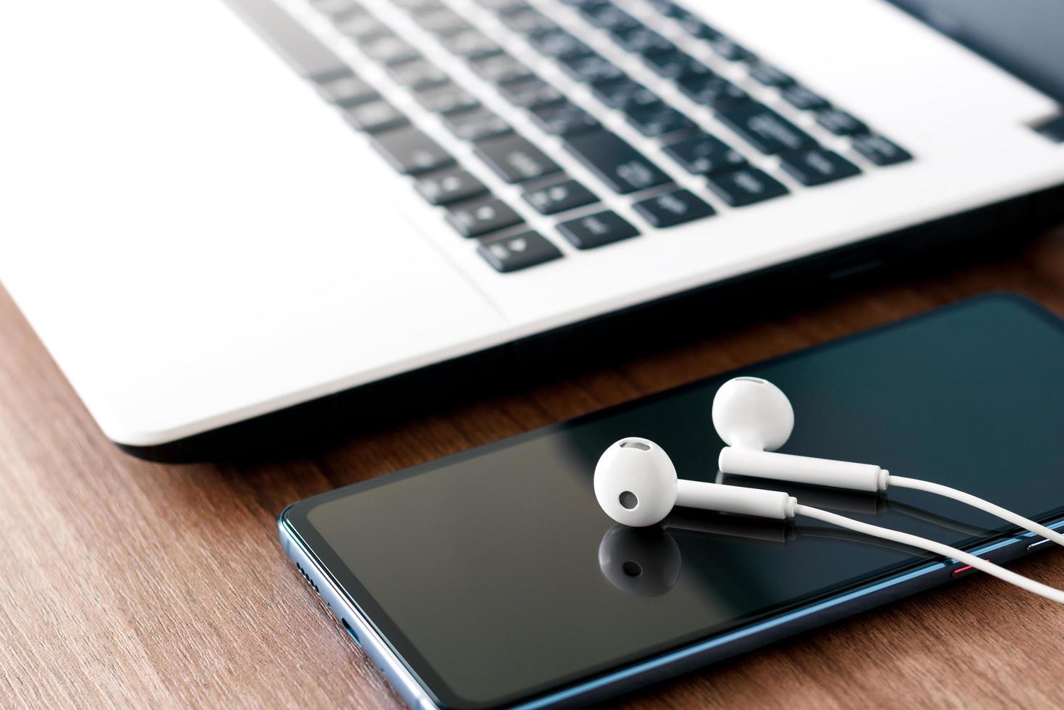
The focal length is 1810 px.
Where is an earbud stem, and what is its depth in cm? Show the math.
Pixel: (803, 469)
Edge pixels: (720, 458), (887, 480)
Apparent span = sqrt((887 - 720)^2 + (480 - 458)^2) = 168 px
Physical span ≈ 3.4 cm
Distance = focal length * physical span / apparent span = 1810 * 3.4 / 168 = 36.6 cm
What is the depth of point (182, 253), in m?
0.41
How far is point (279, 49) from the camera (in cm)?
49.4
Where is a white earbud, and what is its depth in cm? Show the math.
Pixel: (661, 490)
Edge pixels: (595, 475), (792, 511)
Apparent span = sqrt((792 - 595)^2 + (511 - 475)^2) = 200 px
Physical span ≈ 4.0 cm
Distance = focal length * physical span / apparent span = 1810 * 4.0 / 200 = 36.2 cm
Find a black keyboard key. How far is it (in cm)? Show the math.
Pixel: (615, 162)
Edge pixels: (568, 138), (660, 184)
Apparent span = sqrt((660 - 568)^2 + (184 - 138)^2) = 103 px
Physical span ≈ 2.5 cm
Distance = focal length * physical span / apparent span = 1810 * 2.5 / 103 = 43.9 cm
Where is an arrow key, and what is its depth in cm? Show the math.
Pixel: (517, 251)
Edge pixels: (477, 252), (558, 249)
Apparent span = sqrt((558 - 477)^2 + (252 - 249)^2) = 81 px
Physical span ≈ 1.8 cm
Distance = focal length * physical span / apparent span = 1810 * 1.8 / 81 = 40.2 cm
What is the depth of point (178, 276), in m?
0.40
